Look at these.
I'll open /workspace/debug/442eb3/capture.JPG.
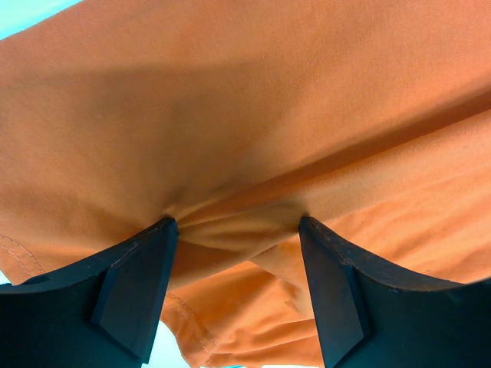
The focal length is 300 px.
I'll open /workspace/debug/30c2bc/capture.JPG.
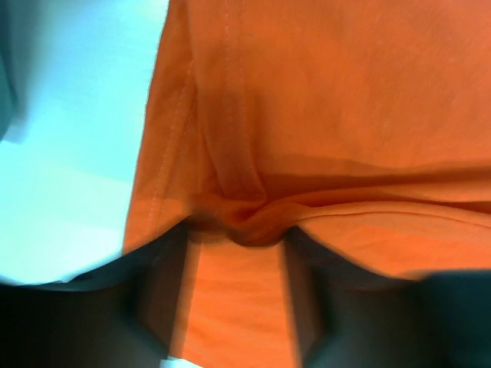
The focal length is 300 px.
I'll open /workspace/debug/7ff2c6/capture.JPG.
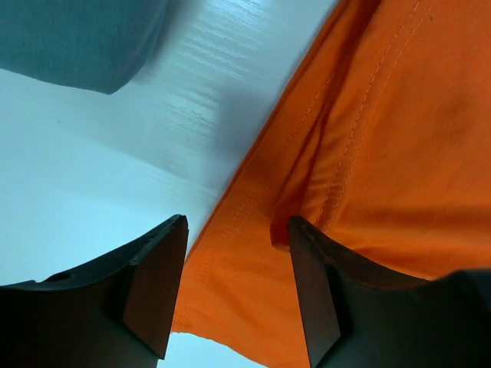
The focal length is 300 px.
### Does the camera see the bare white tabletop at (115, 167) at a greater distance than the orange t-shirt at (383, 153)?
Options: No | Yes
Yes

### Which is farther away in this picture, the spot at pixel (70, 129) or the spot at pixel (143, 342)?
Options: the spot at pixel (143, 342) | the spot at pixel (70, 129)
the spot at pixel (70, 129)

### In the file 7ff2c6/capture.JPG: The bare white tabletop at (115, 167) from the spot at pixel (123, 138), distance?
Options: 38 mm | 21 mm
21 mm

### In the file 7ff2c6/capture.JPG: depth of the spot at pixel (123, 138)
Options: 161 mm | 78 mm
161 mm

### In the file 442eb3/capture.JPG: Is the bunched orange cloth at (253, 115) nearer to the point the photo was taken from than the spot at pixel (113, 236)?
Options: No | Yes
Yes

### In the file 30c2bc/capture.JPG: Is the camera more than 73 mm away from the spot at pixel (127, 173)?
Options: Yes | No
Yes

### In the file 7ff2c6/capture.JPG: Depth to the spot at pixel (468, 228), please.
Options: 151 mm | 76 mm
151 mm

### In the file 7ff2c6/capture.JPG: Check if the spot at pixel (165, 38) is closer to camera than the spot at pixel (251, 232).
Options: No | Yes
Yes

